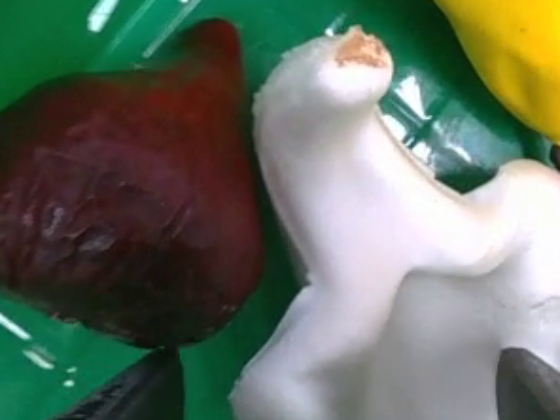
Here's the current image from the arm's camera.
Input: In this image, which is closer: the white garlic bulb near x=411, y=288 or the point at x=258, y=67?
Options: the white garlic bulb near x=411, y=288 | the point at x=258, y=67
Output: the white garlic bulb near x=411, y=288
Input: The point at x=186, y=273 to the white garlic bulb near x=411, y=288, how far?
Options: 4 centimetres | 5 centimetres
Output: 4 centimetres
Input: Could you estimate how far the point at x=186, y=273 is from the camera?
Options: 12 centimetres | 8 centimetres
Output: 12 centimetres
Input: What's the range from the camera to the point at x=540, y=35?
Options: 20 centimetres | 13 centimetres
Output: 13 centimetres
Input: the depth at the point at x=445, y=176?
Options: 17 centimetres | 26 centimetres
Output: 17 centimetres
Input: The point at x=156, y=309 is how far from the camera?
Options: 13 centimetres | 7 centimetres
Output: 13 centimetres
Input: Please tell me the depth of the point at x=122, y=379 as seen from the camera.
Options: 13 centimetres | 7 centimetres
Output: 13 centimetres
